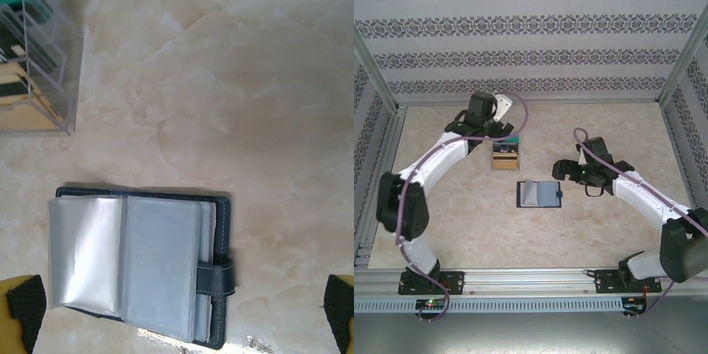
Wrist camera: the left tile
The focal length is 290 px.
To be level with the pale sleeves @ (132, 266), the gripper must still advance 4.0in.
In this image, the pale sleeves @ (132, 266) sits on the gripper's left.
